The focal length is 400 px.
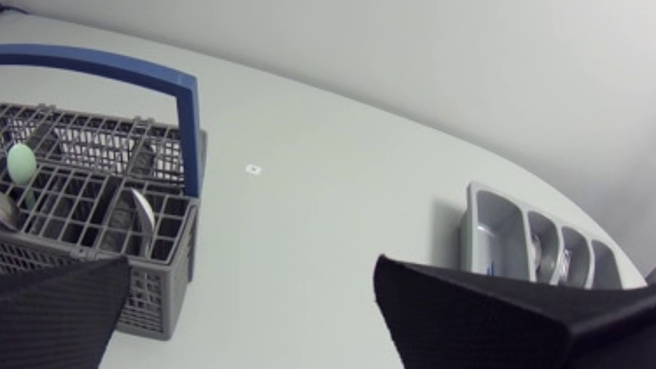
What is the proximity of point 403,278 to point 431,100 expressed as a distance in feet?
2.125

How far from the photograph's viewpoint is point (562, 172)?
72.8cm

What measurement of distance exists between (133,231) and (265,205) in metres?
0.222

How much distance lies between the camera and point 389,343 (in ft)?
1.195

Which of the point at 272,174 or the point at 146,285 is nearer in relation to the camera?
the point at 146,285

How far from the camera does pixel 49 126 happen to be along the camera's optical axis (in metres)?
0.280

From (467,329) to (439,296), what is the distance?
1.1 centimetres

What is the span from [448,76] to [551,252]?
1.131 feet

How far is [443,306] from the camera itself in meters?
0.076

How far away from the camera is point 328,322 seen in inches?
14.35

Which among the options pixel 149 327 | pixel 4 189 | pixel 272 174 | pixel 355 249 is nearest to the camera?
pixel 4 189

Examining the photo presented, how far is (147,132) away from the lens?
1.019ft

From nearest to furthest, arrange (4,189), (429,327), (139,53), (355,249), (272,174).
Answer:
(429,327)
(4,189)
(355,249)
(272,174)
(139,53)

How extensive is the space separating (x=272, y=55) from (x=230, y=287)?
46.8 centimetres

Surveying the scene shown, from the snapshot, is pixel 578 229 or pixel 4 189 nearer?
pixel 4 189

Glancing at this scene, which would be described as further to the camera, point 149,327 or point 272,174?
point 272,174

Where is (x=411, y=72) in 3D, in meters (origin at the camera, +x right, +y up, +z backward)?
(0.151, 0.192, -0.668)

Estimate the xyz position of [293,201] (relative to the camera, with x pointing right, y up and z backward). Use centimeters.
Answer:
(-4.1, -2.1, -47.2)

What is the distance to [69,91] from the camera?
1.664ft

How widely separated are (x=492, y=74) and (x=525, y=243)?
326mm

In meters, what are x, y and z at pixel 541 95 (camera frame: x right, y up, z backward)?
(0.397, 0.154, -0.642)

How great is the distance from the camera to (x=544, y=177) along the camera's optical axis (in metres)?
0.743

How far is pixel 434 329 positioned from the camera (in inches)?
3.08
